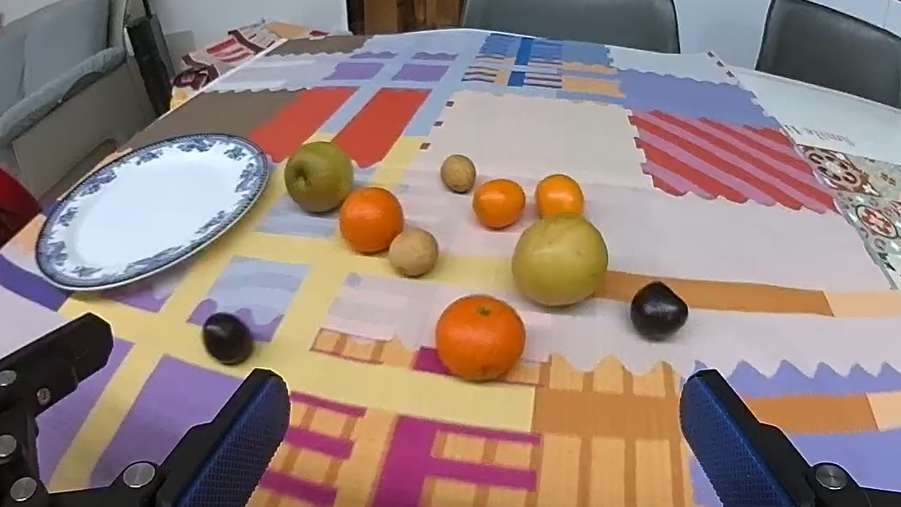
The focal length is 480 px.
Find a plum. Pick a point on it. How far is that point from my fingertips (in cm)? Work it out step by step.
Where the fingertips would meet: pixel (488, 364), depth ≈ 12.9 cm
Plum: pixel (658, 311), depth ≈ 22.9 cm
Forward = object depth - fingertip depth = 22.9 - 12.9 = 10.0 cm
Right of the fingertips ≈ 8.6 cm
Down from the fingertips ≈ 0.4 cm
Straight-line distance = √(forward² + right² + down²) = √(10.0² + 8.6² + 0.4²) = 13.2 cm
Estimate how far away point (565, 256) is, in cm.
23.4
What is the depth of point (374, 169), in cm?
37.2
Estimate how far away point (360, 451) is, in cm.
18.6
